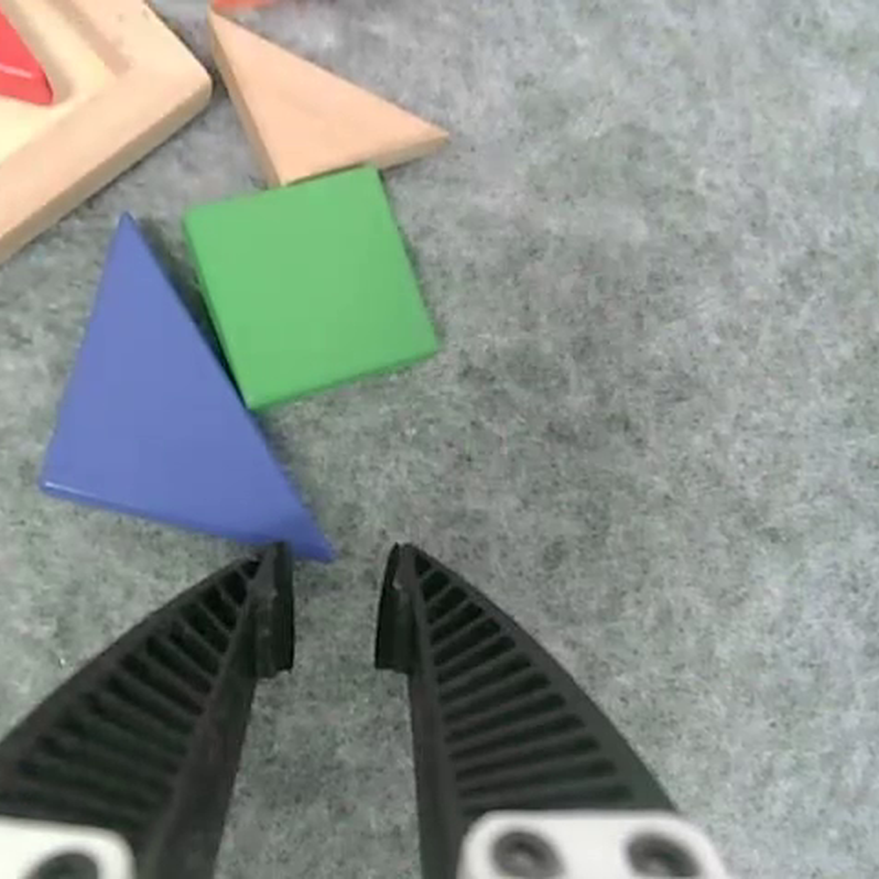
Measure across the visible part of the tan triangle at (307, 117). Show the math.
Actual size: about 2.4 cm
Opposite edges: (272, 186), (331, 72)
Size in pixels = sqrt((331 - 272)^2 + (186 - 72)^2) = 128 px
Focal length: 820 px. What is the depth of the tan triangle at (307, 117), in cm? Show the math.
Depth = focal length * actual size / size in pixels = 820 * 2.4 / 128 = 15.4 cm
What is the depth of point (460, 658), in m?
0.104
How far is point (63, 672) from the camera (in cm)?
13.5
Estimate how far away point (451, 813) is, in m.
0.080
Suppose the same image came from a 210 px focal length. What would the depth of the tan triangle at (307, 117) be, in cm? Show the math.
Depth = focal length * actual size / size in pixels = 210 * 2.4 / 128 = 3.9 cm
